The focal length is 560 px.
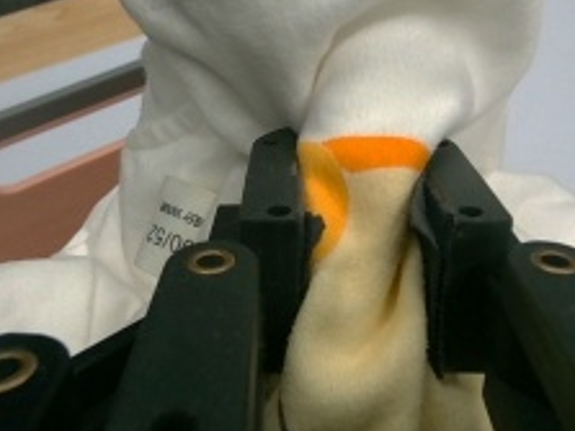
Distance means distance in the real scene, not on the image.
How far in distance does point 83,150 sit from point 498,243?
11.38 inches

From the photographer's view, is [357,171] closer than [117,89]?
Yes

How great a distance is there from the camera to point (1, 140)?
225mm

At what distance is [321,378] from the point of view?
7.9cm

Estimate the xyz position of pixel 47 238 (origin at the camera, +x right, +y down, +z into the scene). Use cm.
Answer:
(-11.1, 1.1, 26.6)

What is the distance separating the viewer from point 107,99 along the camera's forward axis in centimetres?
23.9

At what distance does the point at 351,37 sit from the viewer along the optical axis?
0.312 feet

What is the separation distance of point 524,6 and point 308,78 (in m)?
0.042

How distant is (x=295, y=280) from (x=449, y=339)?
25mm

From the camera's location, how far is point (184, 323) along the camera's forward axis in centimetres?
6.5

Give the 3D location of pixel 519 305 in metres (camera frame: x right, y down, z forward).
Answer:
(0.030, 0.011, 0.071)

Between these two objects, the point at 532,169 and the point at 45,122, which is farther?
the point at 532,169

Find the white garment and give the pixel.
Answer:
[331, 29]

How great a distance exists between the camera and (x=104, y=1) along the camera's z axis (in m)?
0.437

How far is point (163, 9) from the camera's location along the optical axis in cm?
10.1

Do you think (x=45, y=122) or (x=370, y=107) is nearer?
(x=370, y=107)

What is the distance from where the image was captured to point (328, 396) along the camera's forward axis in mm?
78
